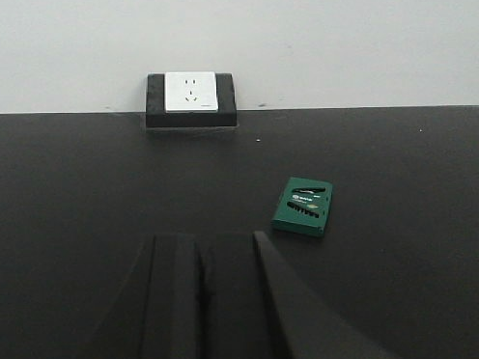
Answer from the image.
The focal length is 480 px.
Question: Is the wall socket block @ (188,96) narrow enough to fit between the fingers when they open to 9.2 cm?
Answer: No

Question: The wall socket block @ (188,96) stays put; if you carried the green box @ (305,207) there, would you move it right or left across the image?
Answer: left

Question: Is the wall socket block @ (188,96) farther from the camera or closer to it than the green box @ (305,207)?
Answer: farther

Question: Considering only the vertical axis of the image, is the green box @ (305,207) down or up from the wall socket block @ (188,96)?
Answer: down

